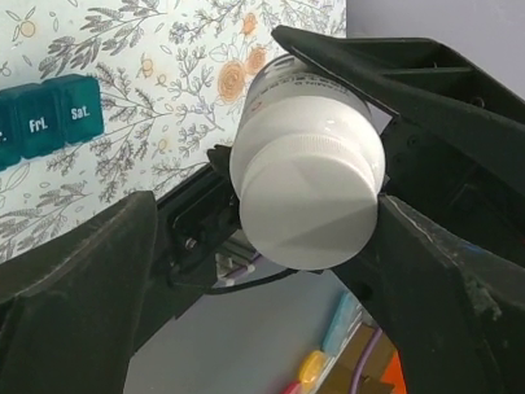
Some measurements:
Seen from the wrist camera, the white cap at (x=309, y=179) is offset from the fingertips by 12 mm to the right.
